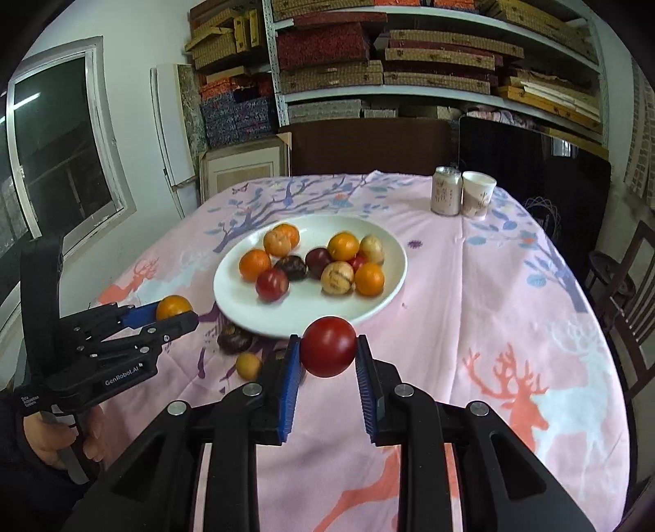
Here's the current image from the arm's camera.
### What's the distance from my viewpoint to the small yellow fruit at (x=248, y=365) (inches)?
9 inches

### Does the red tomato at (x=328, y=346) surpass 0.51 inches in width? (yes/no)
yes

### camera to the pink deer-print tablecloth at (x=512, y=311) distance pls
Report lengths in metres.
0.25 metres

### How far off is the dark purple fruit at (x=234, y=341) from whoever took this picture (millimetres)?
254 millimetres

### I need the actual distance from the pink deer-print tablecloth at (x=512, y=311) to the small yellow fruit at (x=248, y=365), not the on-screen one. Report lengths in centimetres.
31 centimetres

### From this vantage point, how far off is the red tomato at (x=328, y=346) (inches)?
4 inches

